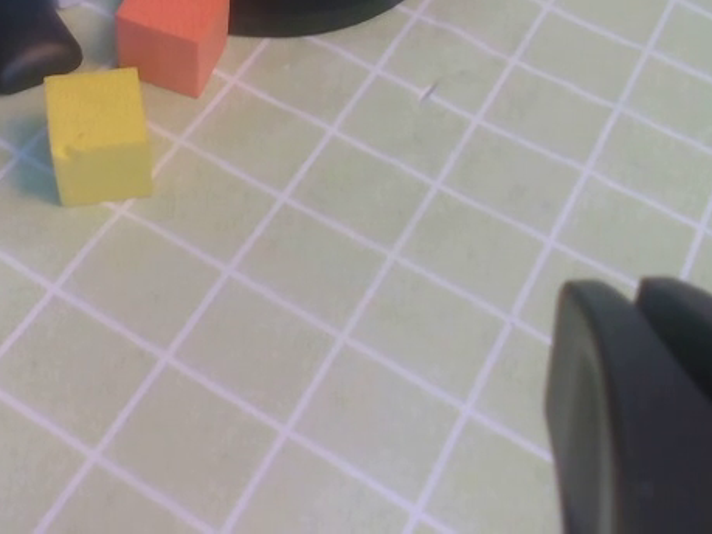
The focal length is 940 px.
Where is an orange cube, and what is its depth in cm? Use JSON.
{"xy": [174, 14], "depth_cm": 37.9}
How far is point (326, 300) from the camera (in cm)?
34.8
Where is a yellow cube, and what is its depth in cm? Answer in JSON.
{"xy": [98, 131], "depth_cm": 34.1}
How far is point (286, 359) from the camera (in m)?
0.33
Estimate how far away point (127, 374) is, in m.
0.33
